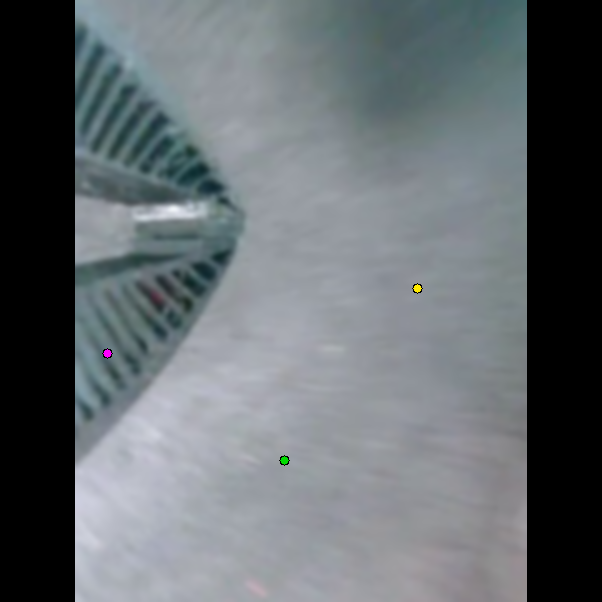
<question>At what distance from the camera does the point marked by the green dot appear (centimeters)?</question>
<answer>19.4 cm.</answer>
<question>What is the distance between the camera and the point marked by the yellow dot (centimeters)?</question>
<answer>18.1 cm.</answer>
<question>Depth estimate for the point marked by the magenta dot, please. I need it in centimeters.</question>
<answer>9.4 cm.</answer>
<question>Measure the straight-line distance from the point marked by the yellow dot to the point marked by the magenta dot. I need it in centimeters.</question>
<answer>10.4 cm.</answer>
